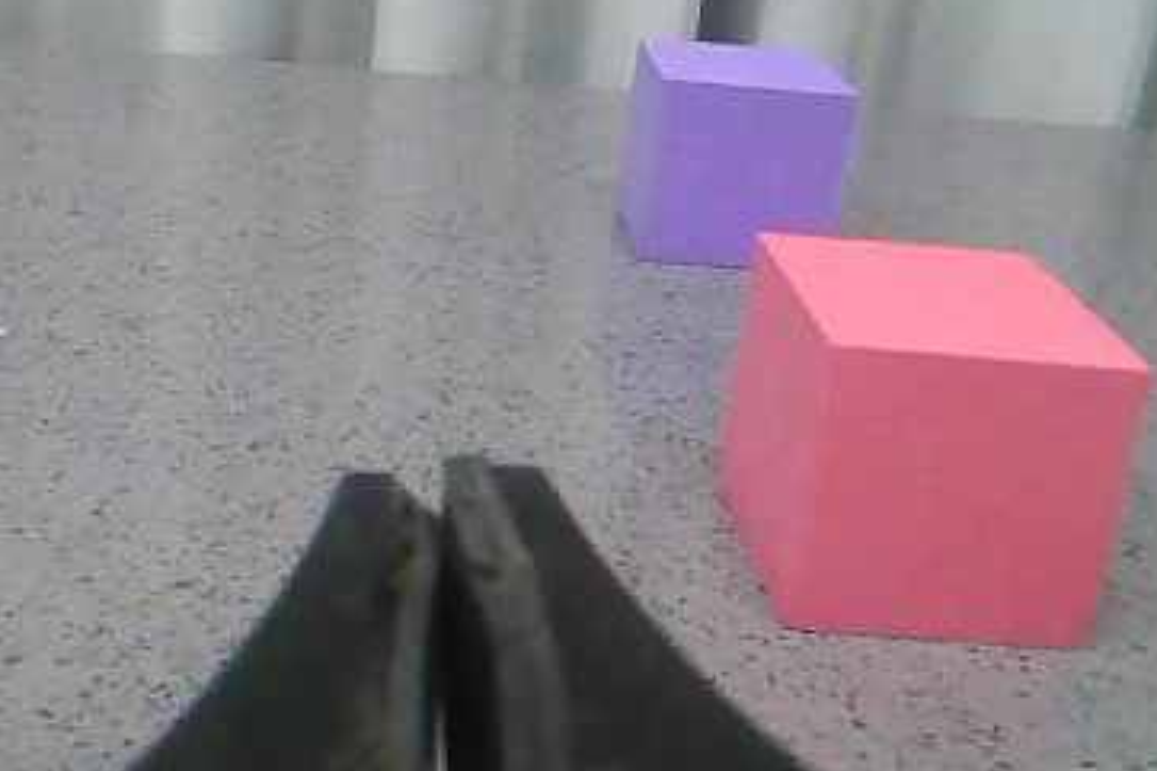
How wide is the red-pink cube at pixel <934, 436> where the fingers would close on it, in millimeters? approximately 83 mm
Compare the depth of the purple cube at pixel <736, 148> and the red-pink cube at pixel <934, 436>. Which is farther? the purple cube
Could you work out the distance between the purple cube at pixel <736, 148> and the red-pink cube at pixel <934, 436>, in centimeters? approximately 20.4 cm
